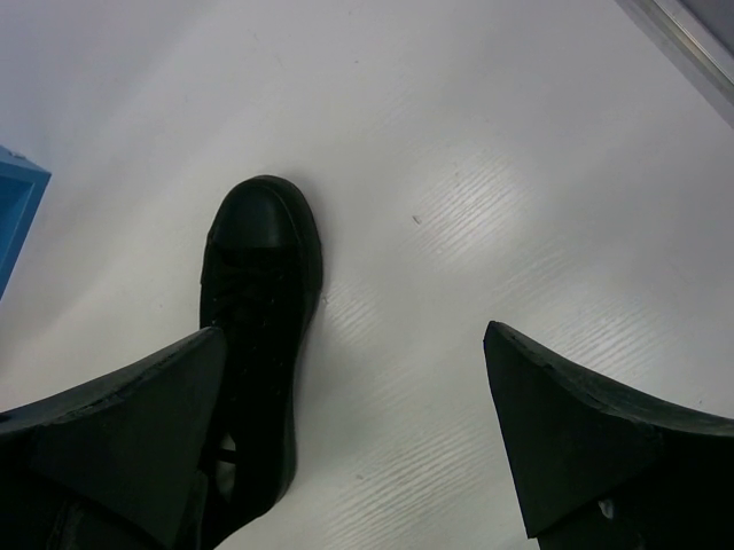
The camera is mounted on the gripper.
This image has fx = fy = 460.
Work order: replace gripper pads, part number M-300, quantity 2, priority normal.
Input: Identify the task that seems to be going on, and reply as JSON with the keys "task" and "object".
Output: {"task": "reaching to pick up or having just placed an item", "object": "black shoe"}
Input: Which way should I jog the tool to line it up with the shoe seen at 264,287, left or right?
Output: Left
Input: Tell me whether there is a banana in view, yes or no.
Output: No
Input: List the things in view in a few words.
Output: black shoe, gripper fingers, blue object's edge, pale surface, metallic edge
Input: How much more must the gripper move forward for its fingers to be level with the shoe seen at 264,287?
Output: 11.4 centimetres
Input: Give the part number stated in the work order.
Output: M-300
